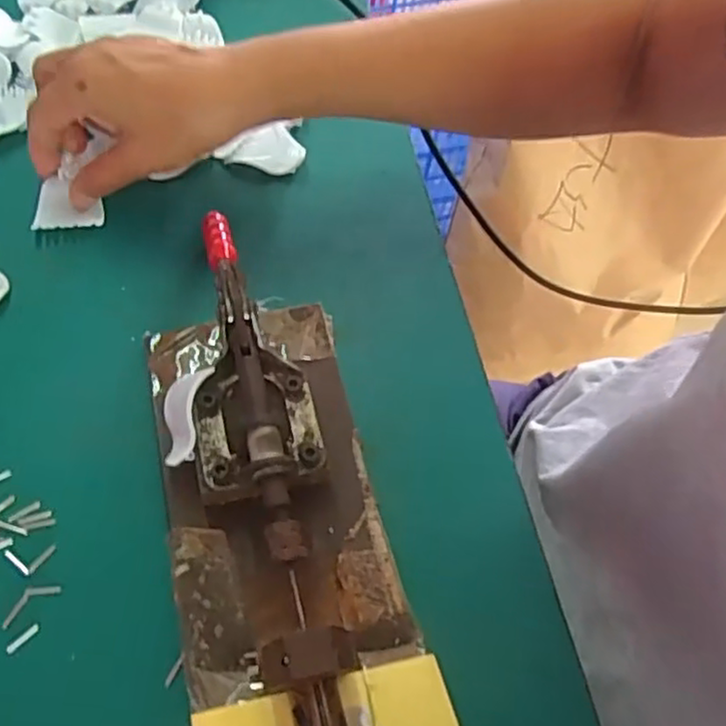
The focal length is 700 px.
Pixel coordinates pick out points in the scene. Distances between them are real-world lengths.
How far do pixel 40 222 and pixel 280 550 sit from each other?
10.22 inches

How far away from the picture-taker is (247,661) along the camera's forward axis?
29.5 cm

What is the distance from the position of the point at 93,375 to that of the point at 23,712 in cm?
16.4

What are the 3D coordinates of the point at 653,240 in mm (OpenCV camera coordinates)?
(381, -162, 976)

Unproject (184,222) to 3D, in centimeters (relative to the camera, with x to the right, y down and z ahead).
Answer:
(-10.7, -8.3, 40.7)

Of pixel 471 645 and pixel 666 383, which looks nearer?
pixel 471 645

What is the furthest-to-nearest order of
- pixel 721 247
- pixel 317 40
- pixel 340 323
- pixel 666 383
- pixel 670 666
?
pixel 721 247, pixel 666 383, pixel 340 323, pixel 317 40, pixel 670 666

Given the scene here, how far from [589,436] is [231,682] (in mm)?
251

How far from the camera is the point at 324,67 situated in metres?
0.348

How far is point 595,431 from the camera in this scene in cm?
43.0

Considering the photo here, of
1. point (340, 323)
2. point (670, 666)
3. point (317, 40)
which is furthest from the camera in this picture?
point (340, 323)

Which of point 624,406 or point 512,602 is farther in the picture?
point 624,406

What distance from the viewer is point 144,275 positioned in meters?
0.391

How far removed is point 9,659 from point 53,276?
7.92 inches

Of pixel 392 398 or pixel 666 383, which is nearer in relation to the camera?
pixel 392 398

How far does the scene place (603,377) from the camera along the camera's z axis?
484 millimetres

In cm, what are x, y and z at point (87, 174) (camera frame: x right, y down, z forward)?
(-15.8, -10.7, 38.4)

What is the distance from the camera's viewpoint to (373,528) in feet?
1.082

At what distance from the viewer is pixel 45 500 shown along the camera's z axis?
12.82 inches

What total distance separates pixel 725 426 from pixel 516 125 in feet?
0.727

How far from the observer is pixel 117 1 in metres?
0.479

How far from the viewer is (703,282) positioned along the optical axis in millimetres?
1315

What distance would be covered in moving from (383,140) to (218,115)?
0.132 m
